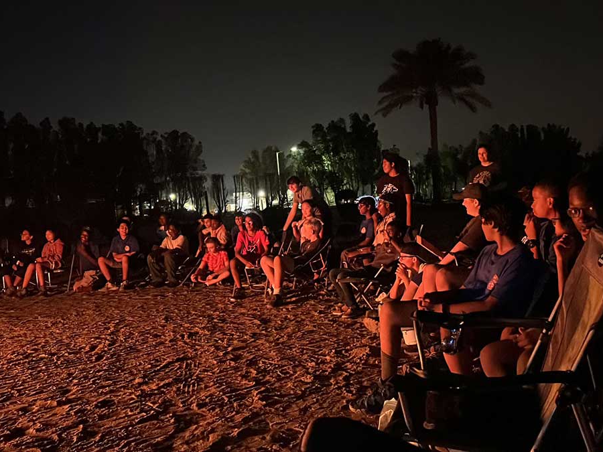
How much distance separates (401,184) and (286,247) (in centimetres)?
261

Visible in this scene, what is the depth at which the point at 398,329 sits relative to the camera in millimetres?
3600

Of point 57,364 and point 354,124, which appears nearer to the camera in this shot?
point 57,364

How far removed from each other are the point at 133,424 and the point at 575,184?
2.88 metres

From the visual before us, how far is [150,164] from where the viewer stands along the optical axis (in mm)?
36809

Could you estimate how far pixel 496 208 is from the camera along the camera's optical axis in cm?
338

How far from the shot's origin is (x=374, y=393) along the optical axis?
349cm

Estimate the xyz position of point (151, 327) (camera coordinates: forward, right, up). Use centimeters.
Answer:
(650, -164, -111)

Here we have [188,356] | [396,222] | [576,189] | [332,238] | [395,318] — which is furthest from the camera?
[332,238]

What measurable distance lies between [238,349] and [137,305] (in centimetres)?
315

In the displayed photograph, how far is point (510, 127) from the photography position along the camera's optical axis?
132 feet

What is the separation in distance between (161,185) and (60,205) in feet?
24.3

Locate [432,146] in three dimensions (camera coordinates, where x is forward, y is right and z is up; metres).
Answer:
(27.65, 6.20, 3.77)

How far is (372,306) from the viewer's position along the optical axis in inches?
257

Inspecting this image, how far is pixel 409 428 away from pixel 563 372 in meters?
0.56

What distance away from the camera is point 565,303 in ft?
8.53

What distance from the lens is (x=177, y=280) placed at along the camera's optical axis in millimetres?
9477

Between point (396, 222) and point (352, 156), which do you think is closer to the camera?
point (396, 222)

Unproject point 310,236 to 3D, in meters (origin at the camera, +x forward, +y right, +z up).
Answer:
(7.77, 0.12, -0.13)

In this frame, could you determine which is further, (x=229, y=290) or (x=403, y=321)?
(x=229, y=290)

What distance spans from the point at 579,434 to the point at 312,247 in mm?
4922

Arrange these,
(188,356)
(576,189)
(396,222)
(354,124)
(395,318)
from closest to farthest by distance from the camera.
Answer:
(576,189), (395,318), (188,356), (396,222), (354,124)

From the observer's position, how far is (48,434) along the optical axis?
3587mm
